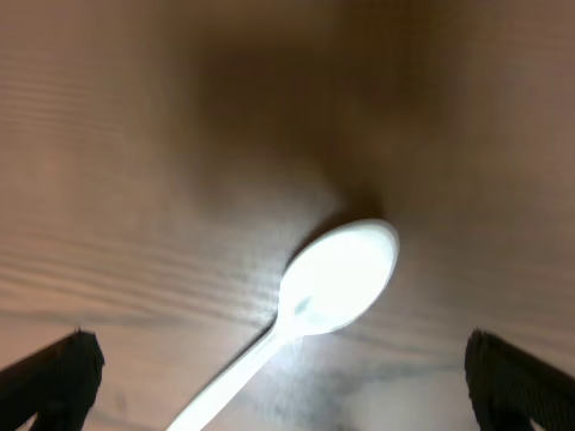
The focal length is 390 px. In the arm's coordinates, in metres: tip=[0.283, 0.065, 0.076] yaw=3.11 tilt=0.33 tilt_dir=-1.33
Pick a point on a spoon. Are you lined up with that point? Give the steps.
Spoon: pixel (338, 273)
Going straight down, the gripper lands at: (293, 266)
Offset right in the image ≈ 0.020 m
Offset up in the image ≈ -0.002 m
Image right, in the arm's axes = (cos(yaw), sin(yaw)) = (cos(3.11), sin(3.11)) = (-1.000, 0.032)
Image up, in the arm's axes = (-sin(yaw), cos(yaw)) = (-0.032, -1.000)
Move = offset right · image right + offset up · image up = 0.020 · (-1.000, 0.032) + (-0.002) · (-0.032, -1.000) = (-0.020, 0.003) m
New position = tip + move = (0.283, 0.065) + (-0.020, 0.003) = (0.263, 0.068) m
Distance to move = √((-0.020)² + 0.003²) = 0.02022 m
Lined up (within 0.02 m)? 0.02022 ≥ 0.02, so no
